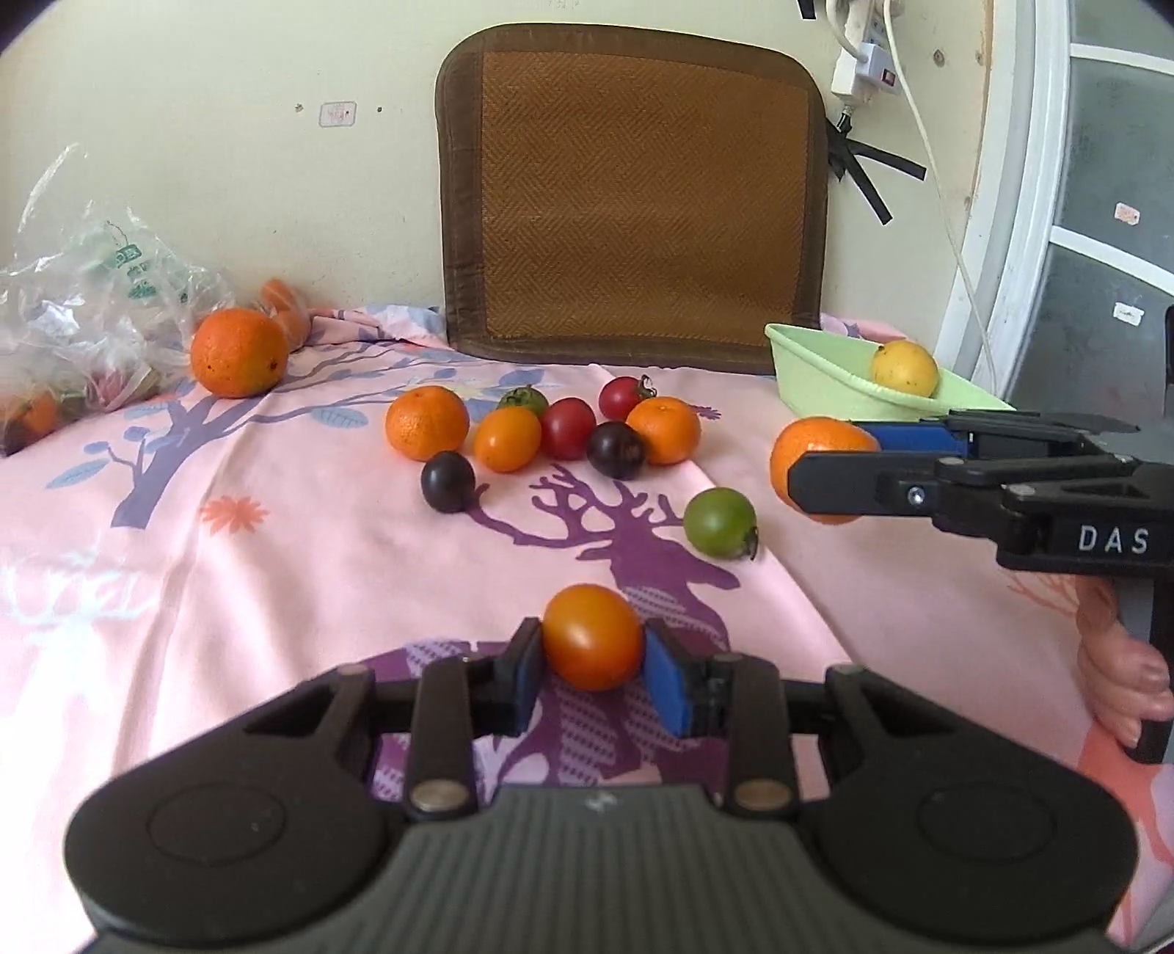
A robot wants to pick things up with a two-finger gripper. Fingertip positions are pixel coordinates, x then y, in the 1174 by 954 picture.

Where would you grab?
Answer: [[404, 489], [491, 494]]

